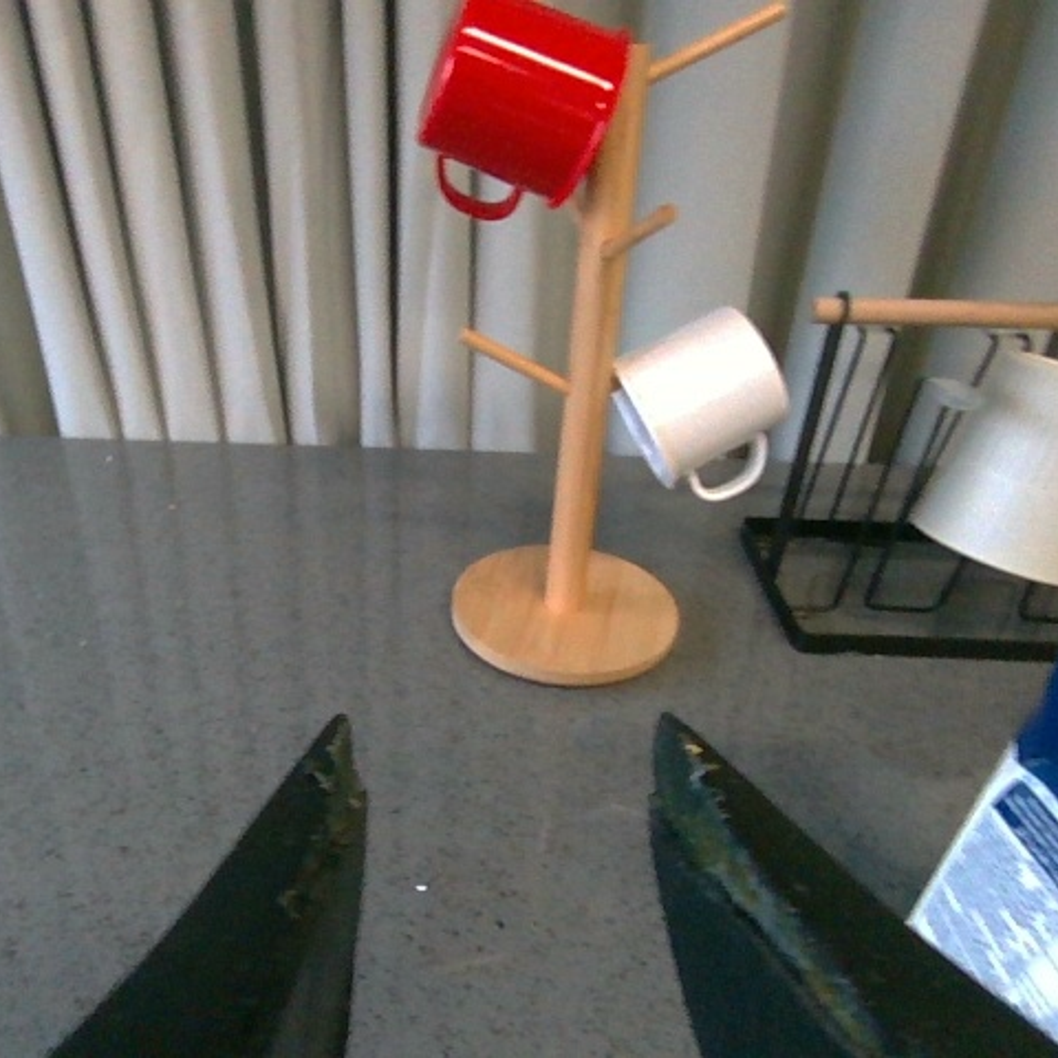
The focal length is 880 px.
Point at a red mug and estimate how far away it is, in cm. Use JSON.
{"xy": [523, 100], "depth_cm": 33.2}
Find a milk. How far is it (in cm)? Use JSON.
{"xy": [1028, 871], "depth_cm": 24.7}
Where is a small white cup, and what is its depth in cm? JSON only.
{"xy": [702, 397], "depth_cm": 41.2}
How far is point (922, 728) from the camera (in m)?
0.430
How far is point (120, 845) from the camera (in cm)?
36.3
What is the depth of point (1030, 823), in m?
0.249
